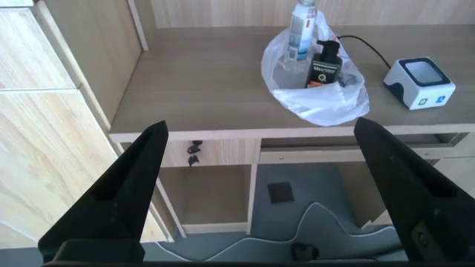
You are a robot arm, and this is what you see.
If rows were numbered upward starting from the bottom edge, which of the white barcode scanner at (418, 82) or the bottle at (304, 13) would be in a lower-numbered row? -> the white barcode scanner
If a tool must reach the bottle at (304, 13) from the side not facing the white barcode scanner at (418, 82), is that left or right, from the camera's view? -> left
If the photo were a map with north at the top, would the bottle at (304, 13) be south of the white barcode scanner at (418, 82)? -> no
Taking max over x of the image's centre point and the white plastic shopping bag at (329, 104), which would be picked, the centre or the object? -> the object
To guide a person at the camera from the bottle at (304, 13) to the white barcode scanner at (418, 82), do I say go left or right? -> right
